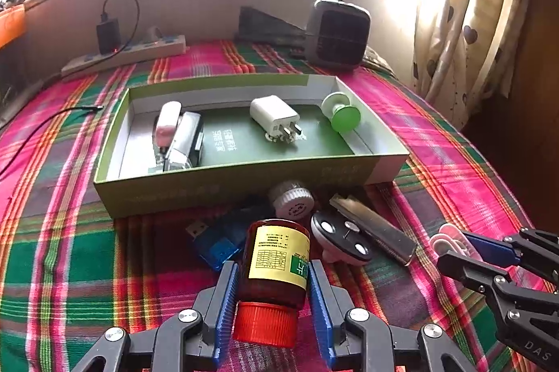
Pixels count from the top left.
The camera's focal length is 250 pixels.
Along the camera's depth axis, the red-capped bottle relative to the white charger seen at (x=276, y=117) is closer.
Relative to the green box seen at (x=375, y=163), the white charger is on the left in the image.
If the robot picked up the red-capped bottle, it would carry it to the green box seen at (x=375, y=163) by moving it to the right in the frame.
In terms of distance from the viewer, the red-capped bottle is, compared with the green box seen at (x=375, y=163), closer.
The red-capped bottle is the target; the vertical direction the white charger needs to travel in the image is down.
